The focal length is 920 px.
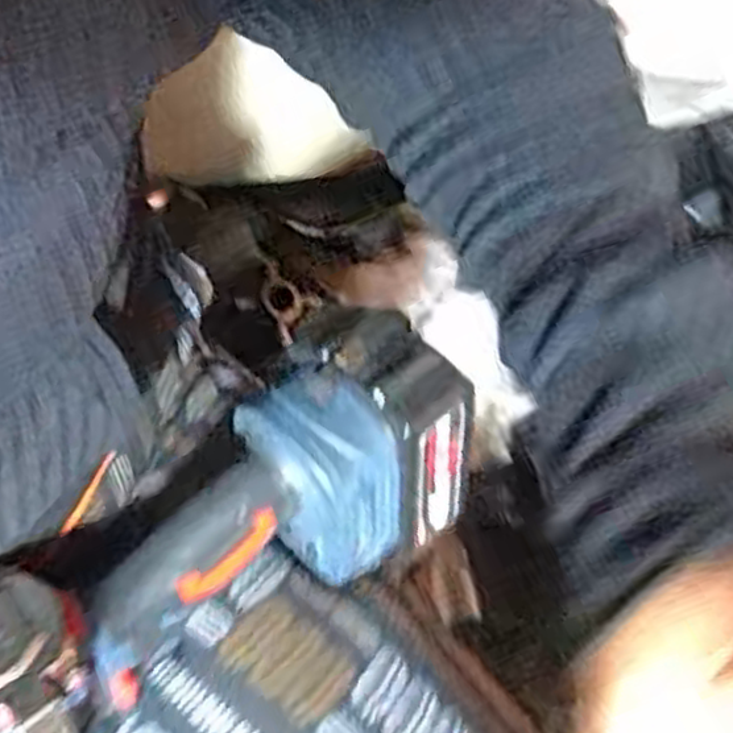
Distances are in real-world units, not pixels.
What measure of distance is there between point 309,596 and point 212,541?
2.39 inches

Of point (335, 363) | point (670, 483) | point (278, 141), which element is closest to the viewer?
point (670, 483)

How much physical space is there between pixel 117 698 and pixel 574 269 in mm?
237

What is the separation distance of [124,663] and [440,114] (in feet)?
0.78

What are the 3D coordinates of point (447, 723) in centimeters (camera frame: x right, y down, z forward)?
(3.1, 14.3, 39.8)

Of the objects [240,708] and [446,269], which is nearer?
[240,708]

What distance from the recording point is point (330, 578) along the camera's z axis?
16.49 inches

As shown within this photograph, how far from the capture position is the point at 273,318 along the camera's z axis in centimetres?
80.5

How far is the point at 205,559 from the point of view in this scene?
1.210 ft

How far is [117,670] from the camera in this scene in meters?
0.36

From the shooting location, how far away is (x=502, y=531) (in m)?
0.84

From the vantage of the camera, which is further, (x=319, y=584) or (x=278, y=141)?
(x=278, y=141)

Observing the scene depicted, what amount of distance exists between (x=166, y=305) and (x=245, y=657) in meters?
0.16

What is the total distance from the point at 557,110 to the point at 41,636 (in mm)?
252

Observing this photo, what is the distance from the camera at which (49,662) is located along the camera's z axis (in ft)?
1.01

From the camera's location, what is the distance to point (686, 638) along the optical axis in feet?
0.68

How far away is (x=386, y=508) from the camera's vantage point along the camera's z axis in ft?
1.33

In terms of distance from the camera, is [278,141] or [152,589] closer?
[152,589]

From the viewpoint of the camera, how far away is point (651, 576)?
0.22 meters

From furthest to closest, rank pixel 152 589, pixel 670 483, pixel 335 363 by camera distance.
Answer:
1. pixel 335 363
2. pixel 152 589
3. pixel 670 483

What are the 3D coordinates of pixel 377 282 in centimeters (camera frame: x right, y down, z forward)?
(0.8, -8.9, 96.8)

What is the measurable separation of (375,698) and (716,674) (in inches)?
8.29

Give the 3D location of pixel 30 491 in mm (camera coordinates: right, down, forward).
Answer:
(-120, 44, 323)
